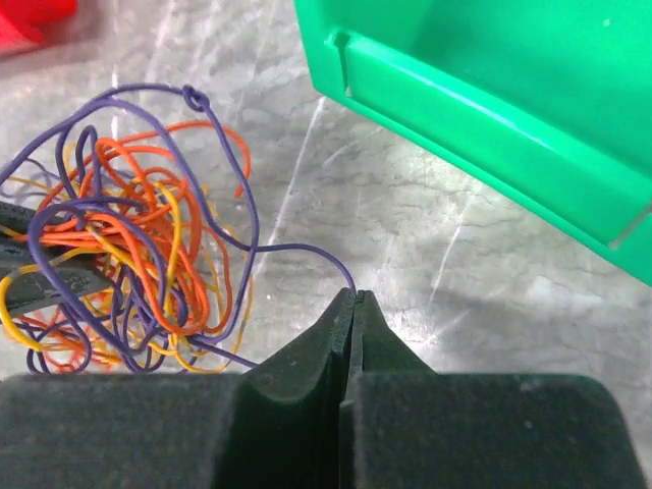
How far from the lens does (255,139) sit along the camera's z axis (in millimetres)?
205

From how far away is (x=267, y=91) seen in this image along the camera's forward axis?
0.199 meters

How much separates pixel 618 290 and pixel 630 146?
4.6 cm

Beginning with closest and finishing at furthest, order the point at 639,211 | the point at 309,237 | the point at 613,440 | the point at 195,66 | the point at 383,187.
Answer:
the point at 613,440 < the point at 639,211 < the point at 383,187 < the point at 309,237 < the point at 195,66

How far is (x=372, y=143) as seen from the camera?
174mm

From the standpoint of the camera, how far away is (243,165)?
21.0 cm

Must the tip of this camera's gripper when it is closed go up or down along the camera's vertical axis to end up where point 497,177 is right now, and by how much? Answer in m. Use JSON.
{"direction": "up", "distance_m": 0.036}

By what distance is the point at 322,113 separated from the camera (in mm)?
185

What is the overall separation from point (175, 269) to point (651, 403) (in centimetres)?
15.4

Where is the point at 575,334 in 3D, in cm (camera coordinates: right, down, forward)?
(8.3, 3.0, 14.0)

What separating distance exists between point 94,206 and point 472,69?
0.421 ft

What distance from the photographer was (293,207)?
7.74 inches

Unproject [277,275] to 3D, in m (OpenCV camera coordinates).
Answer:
(-0.021, 0.014, 0.204)

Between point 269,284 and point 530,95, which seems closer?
point 530,95

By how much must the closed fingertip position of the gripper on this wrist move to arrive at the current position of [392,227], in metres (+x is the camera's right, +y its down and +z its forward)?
(0.016, -0.025, 0.023)

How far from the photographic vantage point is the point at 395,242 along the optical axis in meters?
0.172

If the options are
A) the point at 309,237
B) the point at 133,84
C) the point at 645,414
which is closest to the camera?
the point at 645,414

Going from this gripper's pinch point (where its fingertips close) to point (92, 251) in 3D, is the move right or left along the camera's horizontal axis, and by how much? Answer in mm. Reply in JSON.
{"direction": "left", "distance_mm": 80}

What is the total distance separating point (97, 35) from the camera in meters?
0.258

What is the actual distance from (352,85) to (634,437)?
0.144 meters

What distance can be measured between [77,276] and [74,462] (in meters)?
0.129

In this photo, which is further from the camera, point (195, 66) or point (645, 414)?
point (195, 66)

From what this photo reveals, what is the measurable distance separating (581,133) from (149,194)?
0.453ft

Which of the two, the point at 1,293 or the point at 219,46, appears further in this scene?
the point at 219,46

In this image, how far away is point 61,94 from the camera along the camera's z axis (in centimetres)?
28.1

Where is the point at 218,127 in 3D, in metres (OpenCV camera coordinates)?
(-0.047, -0.052, 0.203)

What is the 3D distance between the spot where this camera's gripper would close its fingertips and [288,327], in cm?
6.4
